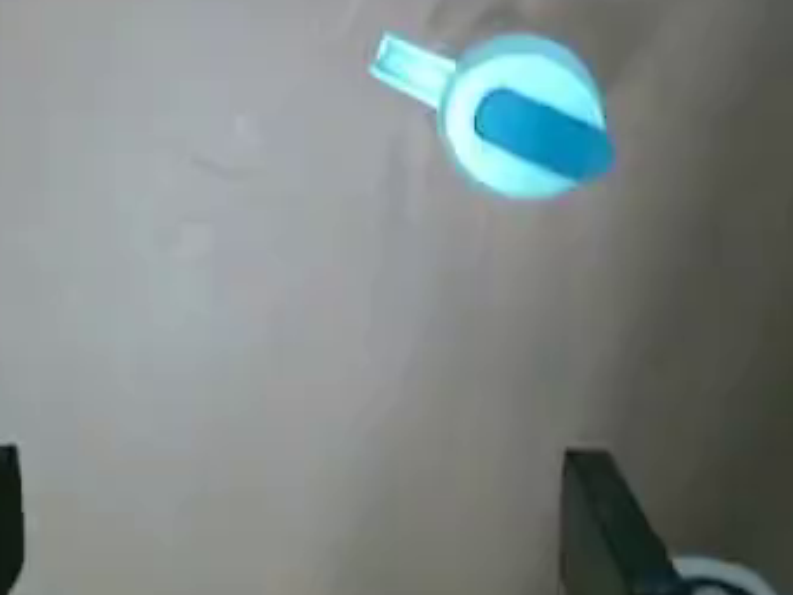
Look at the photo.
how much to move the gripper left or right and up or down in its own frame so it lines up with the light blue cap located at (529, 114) right 0.074 metres / up 0.046 metres
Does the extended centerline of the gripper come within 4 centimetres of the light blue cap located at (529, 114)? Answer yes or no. no
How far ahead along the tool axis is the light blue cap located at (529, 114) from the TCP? 0.196 metres
